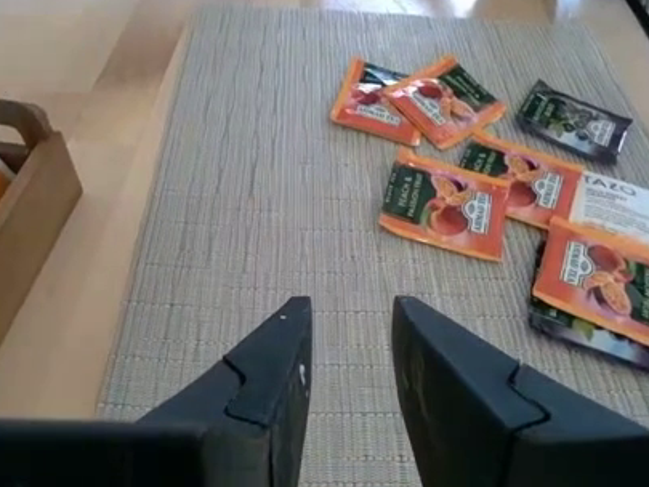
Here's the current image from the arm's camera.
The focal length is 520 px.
Answer this for the image: point (x=8, y=364) closer to the camera than point (x=510, y=50)? Yes.
Is point (x=443, y=436) nearer to the camera than point (x=612, y=362), or the other way round? Tell me briefly. That's point (x=443, y=436).
How far does point (x=343, y=55) lie from the point of view of this shot, in cm? Tell me briefly. It's 41.0 centimeters away.
Could you estimate how far point (x=505, y=64) is from the camera, in cm? Tell me briefly. About 42.9 centimeters from the camera.
Taking depth into account, what's the distance between point (x=343, y=55) and point (x=612, y=362), in cm? Tell me briefly. About 28.3 centimeters apart.
What's the as-the-crow-flies distance from point (x=8, y=364) to point (x=71, y=55), in cm? Tell me briefly. The distance is about 24.4 centimeters.
Under 70 centimeters from the camera, point (x=71, y=55)? Yes.
